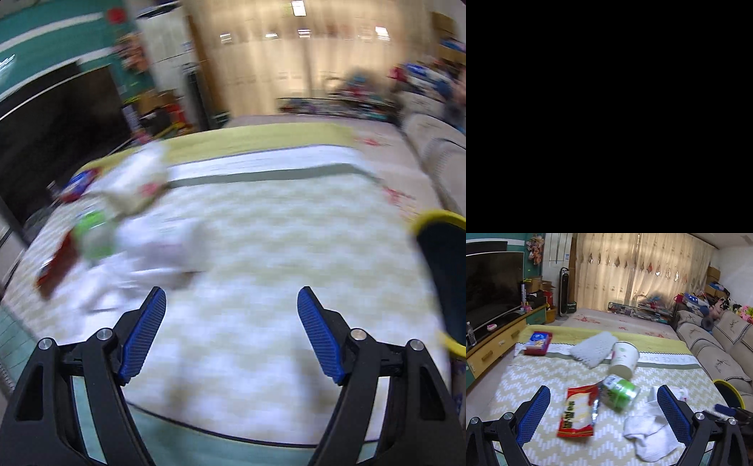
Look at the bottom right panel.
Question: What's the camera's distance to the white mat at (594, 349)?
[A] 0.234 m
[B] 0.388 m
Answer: B

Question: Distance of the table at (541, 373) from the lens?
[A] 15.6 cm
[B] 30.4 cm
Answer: B

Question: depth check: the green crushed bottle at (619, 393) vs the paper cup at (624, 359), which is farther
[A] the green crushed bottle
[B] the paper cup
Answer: B

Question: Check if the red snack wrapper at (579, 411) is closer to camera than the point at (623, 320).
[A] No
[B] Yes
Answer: B

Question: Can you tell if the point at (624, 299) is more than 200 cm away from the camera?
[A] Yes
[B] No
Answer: A

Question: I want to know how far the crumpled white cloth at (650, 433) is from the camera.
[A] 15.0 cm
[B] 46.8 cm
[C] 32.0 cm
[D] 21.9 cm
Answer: D

